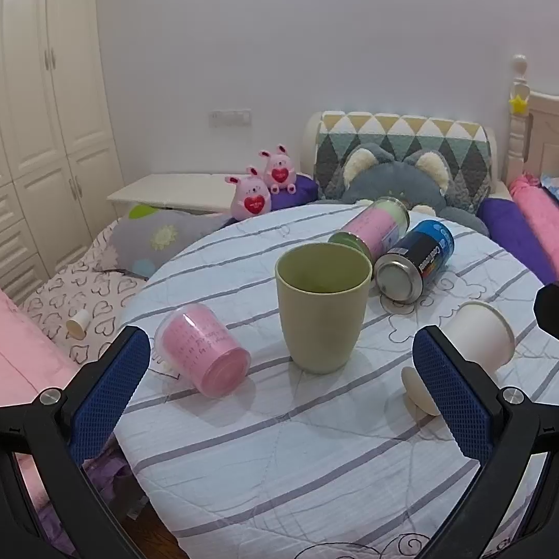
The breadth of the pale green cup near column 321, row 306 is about 2.7 in.
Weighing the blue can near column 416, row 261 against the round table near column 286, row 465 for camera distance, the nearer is the round table.
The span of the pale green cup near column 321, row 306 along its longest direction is 4.8 in.
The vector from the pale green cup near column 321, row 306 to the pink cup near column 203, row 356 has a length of 4.0 in.
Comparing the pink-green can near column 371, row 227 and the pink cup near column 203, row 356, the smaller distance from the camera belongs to the pink cup.
